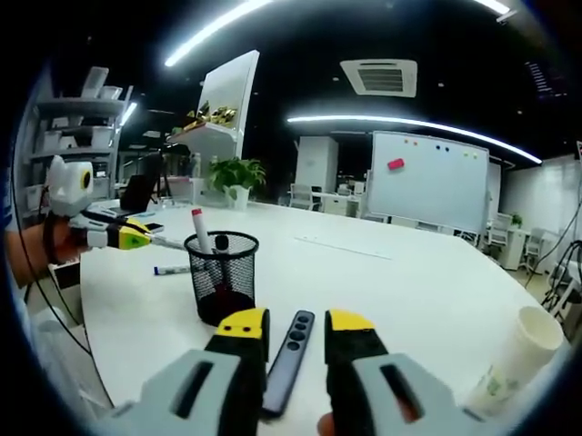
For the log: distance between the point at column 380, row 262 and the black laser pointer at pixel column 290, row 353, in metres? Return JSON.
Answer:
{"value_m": 0.355}
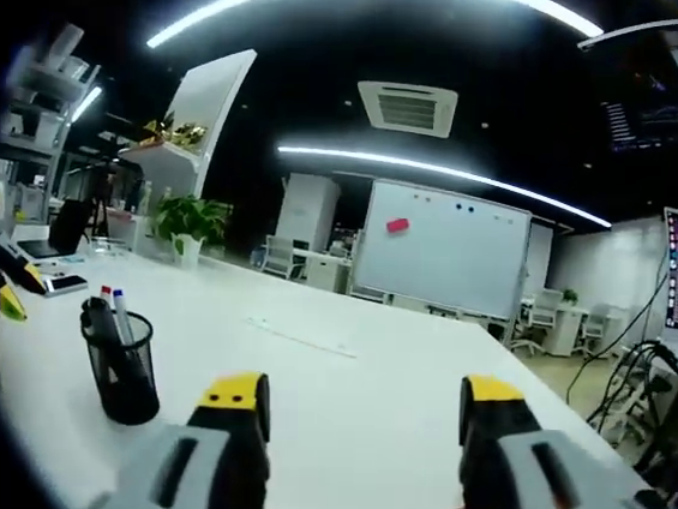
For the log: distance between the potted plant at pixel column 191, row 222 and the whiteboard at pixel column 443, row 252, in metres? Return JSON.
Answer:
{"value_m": 1.188}
